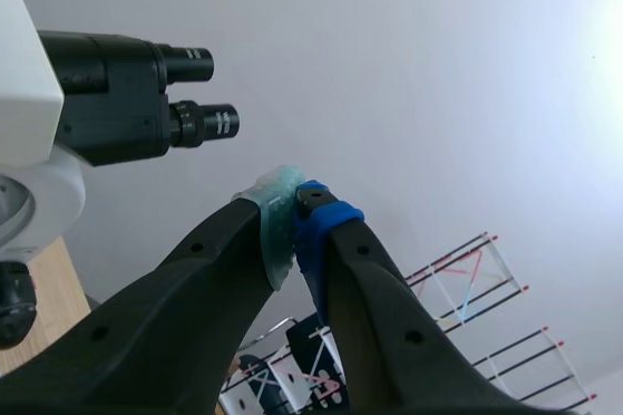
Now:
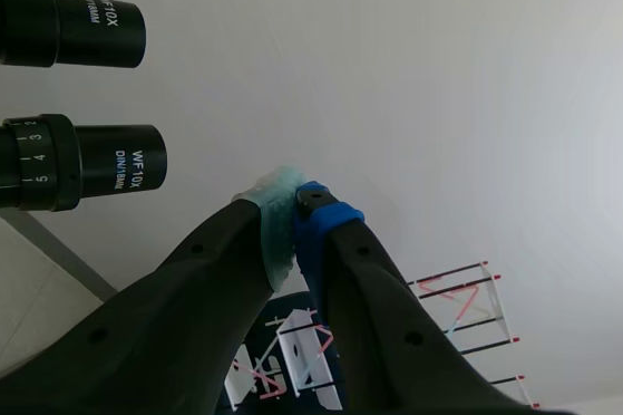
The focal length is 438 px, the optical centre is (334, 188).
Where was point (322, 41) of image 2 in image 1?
[299, 76]
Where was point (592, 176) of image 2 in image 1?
[555, 137]
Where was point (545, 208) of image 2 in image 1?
[523, 173]
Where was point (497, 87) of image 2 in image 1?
[452, 80]
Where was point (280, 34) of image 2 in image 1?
[263, 78]
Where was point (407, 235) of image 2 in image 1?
[411, 227]
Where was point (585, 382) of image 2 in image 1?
[613, 332]
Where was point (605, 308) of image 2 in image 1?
[607, 254]
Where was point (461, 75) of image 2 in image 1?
[419, 77]
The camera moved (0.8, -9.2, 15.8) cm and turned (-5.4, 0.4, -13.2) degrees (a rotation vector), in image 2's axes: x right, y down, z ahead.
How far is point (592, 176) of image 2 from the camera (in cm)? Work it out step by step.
Same point in image 1: (555, 137)
Lens distortion: small
Without the rotation = (555, 137) rotated by (5.4, -0.4, 13.2) degrees = (564, 147)
Shift in y = 147 - 176 = -29 px
Pixels from centre = 147 - 188 = -41 px
Depth = (focal length × move down - pixels from centre × move ahead) / shift = (438 × (-9.2) - (-41) × 15.8) / (-29) = (-4029.6 - (-647.8)) / (-29) = -3381.8 / (-29) = 116.6 cm
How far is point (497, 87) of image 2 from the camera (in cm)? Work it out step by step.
Same point in image 1: (452, 80)
Lens distortion: small
Without the rotation = (452, 80) rotated by (5.4, -0.4, 13.2) degrees = (478, 66)
Shift in y = 66 - 87 = -21 px
Pixels from centre = 66 - 188 = -122 px
Depth = (focal length × move down - pixels from centre × move ahead) / shift = (438 × (-9.2) - (-122) × 15.8) / (-21) = (-4029.6 - (-1927.6)) / (-21) = -2102 / (-21) = 100.1 cm
